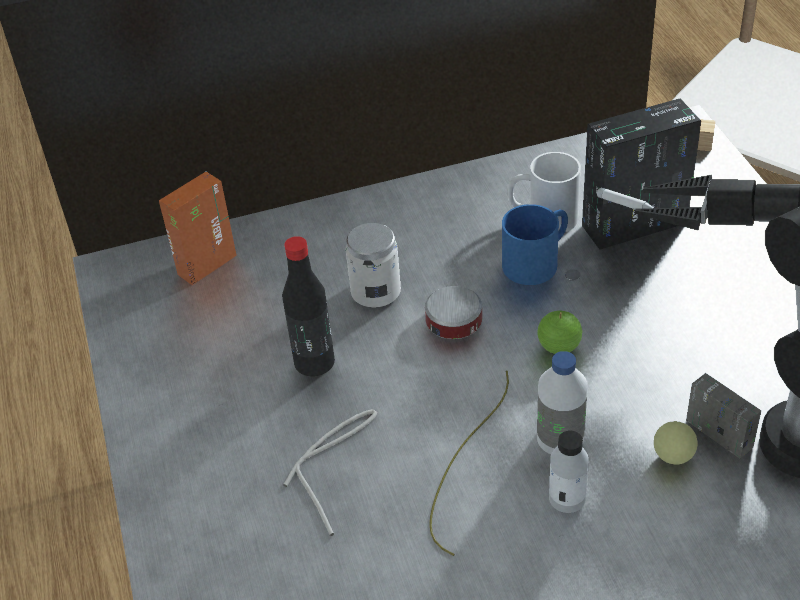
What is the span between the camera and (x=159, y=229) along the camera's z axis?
229.9 cm

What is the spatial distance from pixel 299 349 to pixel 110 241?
67.9 centimetres

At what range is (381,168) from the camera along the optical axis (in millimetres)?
2361

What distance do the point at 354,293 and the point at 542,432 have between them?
1.291ft

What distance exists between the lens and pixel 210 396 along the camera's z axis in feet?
5.827

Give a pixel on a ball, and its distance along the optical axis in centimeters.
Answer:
[675, 442], 160.3 centimeters

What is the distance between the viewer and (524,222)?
191.9 cm

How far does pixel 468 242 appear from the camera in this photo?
1.978 meters

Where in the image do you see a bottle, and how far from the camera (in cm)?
(306, 313), 170.2 cm

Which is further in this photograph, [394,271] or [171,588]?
[394,271]

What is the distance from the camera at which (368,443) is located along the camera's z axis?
5.568ft

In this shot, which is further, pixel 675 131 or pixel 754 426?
pixel 675 131

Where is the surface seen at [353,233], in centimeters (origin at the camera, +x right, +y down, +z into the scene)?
(-6.9, -9.9, 183.9)

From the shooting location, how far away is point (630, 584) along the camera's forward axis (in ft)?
4.969

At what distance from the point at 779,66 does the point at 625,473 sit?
161.5cm

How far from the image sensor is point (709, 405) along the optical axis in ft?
5.354

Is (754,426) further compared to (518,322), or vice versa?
(518,322)

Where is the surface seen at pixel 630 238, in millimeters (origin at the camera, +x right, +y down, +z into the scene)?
(364, -97, 1954)

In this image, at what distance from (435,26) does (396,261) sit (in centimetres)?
54.7
